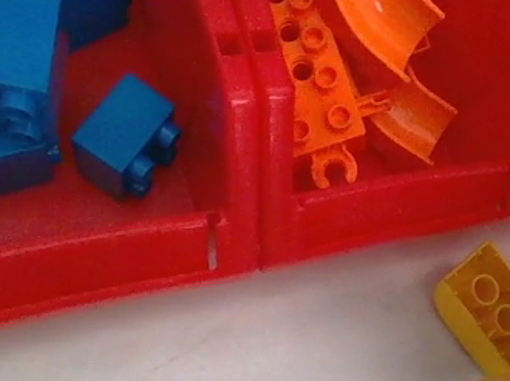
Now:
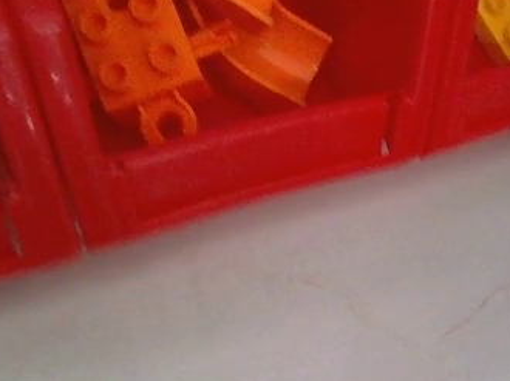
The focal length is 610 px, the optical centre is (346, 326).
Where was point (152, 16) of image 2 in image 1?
[331, 84]
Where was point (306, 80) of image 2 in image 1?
[432, 144]
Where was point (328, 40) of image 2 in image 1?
[453, 112]
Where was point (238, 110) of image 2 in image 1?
[374, 164]
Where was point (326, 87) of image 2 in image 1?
[446, 149]
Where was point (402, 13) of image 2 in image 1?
out of view
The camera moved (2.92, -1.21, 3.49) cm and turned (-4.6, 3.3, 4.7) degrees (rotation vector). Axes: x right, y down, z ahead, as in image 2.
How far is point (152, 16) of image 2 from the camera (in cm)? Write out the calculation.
Same point in image 1: (331, 84)
Lens distortion: small
Corrected for the turn = (331, 84) rotated by (4.6, -3.3, -4.7) degrees = (272, 28)
Shift in x = 272 − 152 = 120 px
Pixels from centre = 272 − 346 = -74 px
Depth = (focal length × move right − pixels from centre × move ahead) ÷ shift = (610 × 2.92 − (-74) × 3.49) ÷ 120 = (1781.2 − (-258.26)) ÷ 120 = 2039.46 ÷ 120 = 17.0 cm
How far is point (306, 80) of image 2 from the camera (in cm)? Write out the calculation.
Same point in image 1: (432, 144)
Lens distortion: small
Corrected for the turn = (432, 144) rotated by (4.6, -3.3, -4.7) degrees = (381, 85)
Shift in x = 381 − 306 = 75 px
Pixels from centre = 381 − 346 = 35 px
Depth = (focal length × move right − pixels from centre × move ahead) ÷ shift = (610 × 2.92 − 35 × 3.49) ÷ 75 = (1781.2 − 122.15) ÷ 75 = 1659.05 ÷ 75 = 22.1 cm
